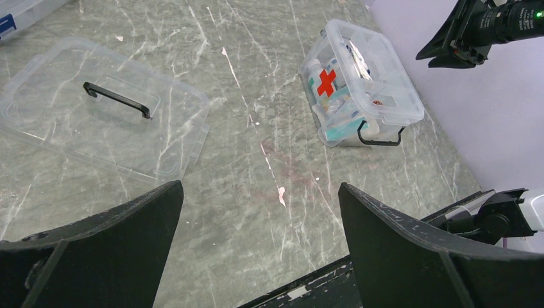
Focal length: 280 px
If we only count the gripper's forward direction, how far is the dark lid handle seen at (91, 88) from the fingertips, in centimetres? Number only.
18.7
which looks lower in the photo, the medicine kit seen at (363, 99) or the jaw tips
The jaw tips.
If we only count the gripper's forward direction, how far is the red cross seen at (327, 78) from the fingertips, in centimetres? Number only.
36.0
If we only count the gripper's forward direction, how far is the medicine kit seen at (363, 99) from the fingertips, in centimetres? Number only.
27.0
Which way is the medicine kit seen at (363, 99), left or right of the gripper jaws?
right
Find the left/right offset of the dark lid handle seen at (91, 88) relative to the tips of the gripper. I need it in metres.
0.211 left
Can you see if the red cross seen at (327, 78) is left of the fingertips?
No.
